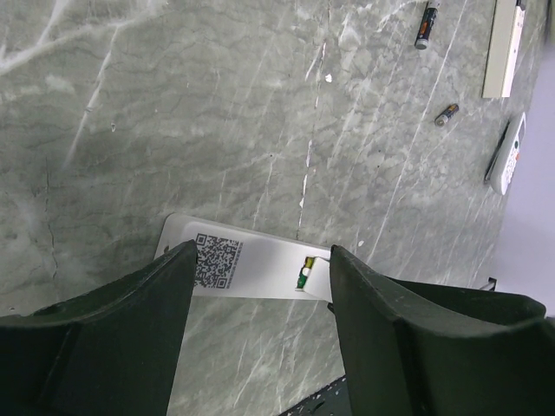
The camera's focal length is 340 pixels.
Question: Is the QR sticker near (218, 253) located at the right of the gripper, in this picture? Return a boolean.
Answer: False

